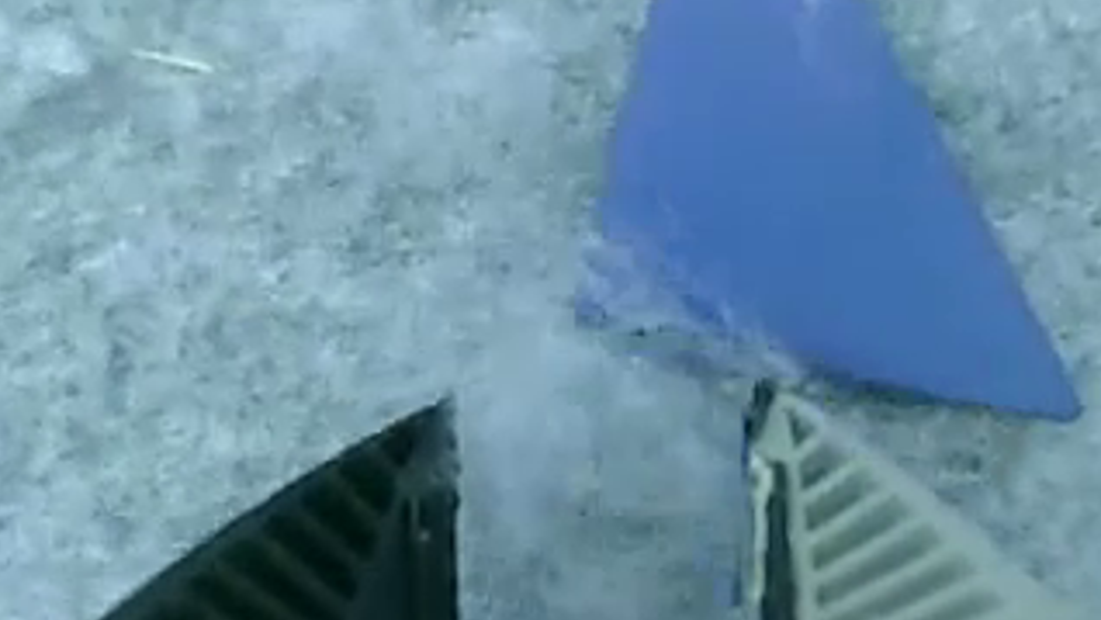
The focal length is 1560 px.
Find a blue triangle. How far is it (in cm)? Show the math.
Pixel: (798, 164)
Edges: (589, 268), (924, 94)
Size in the image = √((924 - 589)² + (268 - 94)²) = 377 px
Real size ≈ 3.3 cm
Depth = focal length · real size / size in the image = 1560 · 3.3 / 377 = 13.7 cm
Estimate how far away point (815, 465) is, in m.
0.12
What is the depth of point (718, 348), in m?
0.14
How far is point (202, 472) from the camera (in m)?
0.14
